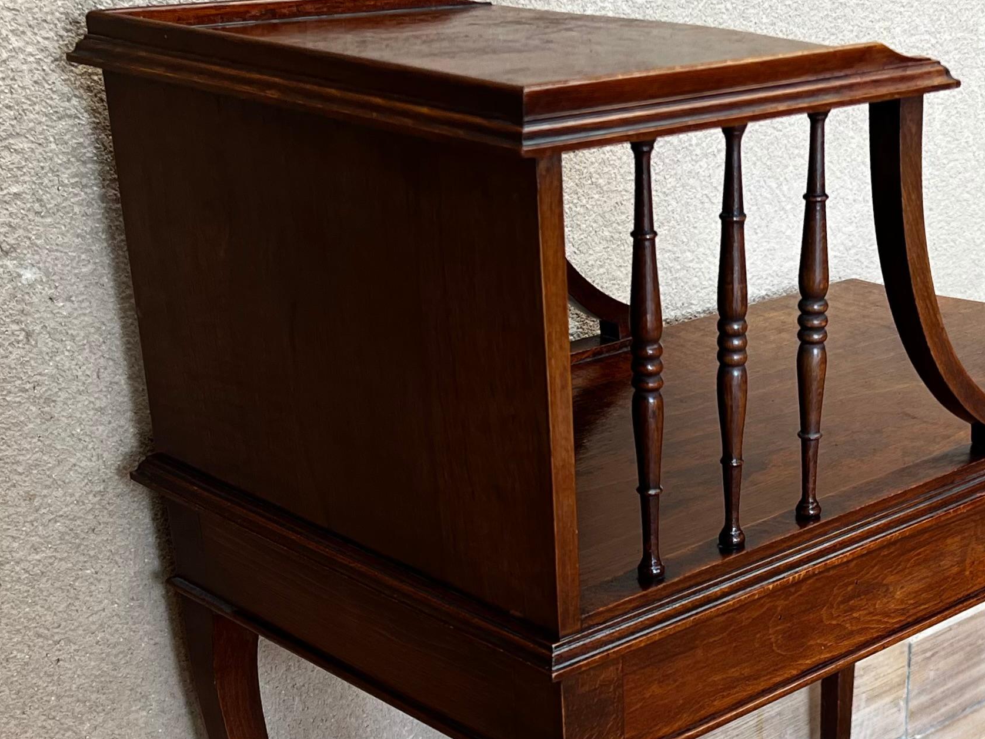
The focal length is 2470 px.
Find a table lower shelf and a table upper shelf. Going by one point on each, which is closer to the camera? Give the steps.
Table lower shelf: at (852, 432), depth ≈ 154.7 cm
Table upper shelf: at (496, 65), depth ≈ 124.9 cm
Depths: 124.9 < 154.7
Closer: table upper shelf
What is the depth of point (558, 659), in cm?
128.9
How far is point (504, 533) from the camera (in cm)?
129.7
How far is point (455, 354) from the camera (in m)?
1.275
